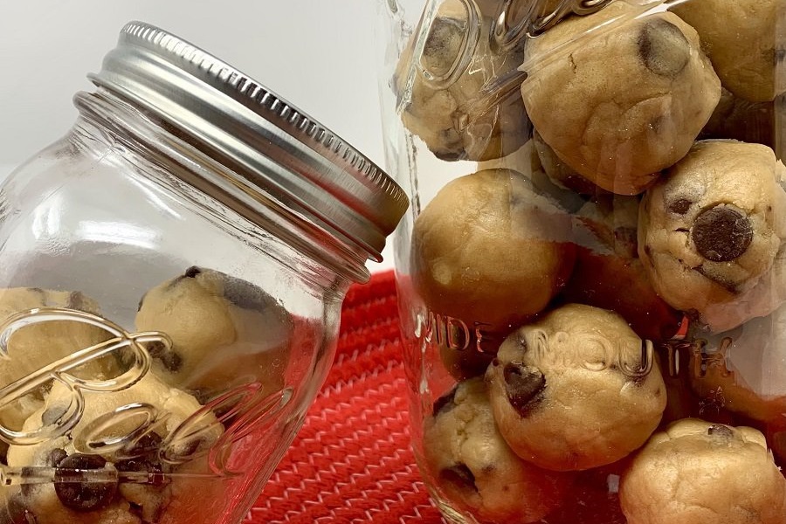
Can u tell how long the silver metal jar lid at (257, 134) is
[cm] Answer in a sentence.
The overall length of the silver metal jar lid at (257, 134) works out to 6.8 centimeters.
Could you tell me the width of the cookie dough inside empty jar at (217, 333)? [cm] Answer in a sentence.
From the image, the width of the cookie dough inside empty jar at (217, 333) is estimated at 3.4 centimeters.
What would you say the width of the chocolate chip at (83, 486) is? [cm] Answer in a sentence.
The real width of the chocolate chip at (83, 486) is roughly 1.3 centimeters.
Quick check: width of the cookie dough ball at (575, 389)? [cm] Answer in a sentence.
The real width of the cookie dough ball at (575, 389) is roughly 3.5 centimeters.
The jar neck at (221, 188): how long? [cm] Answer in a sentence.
The real-world length of the jar neck at (221, 188) comes to approximately 7.2 centimeters.
